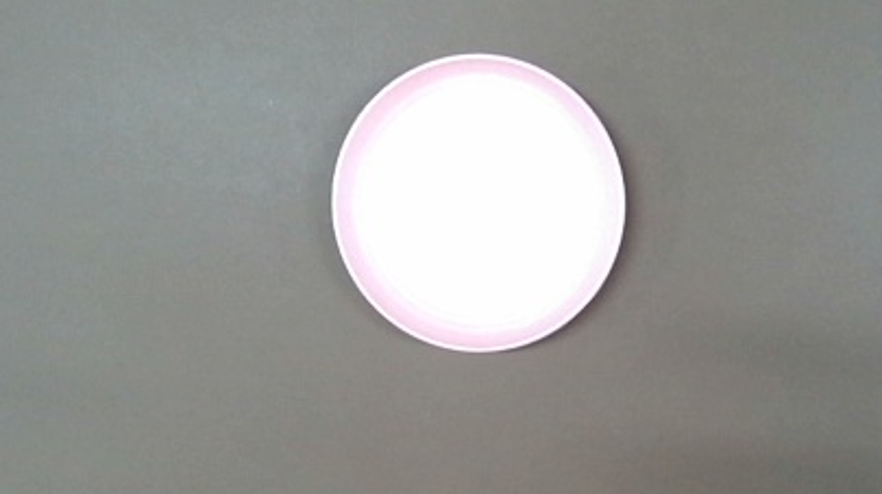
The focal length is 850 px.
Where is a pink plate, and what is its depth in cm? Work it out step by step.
Position in the image: (475, 177)
Opposite edges: (479, 55), (479, 351)
Span in pixels = 351 - 55 = 296 px
True span ≈ 19.9 cm
Distance from the camera = focal length * true span / span in pixels = 850 * 19.9 / 296 = 57.1 cm
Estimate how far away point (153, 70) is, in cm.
58.8
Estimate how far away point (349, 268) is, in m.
0.58
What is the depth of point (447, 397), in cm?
62.0
